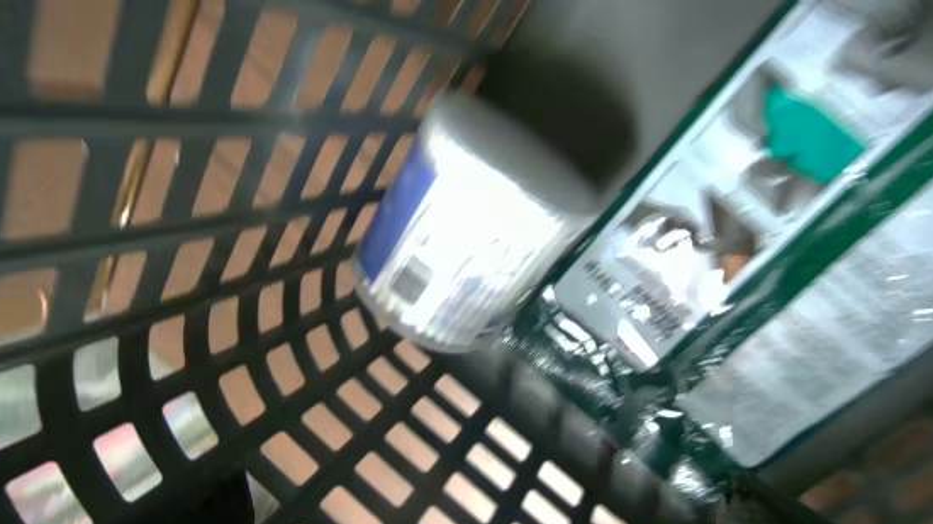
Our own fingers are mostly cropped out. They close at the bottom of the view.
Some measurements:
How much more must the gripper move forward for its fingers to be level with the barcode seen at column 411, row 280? Approximately 13.1 cm
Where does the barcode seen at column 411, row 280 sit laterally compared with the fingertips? Left 3.2 cm
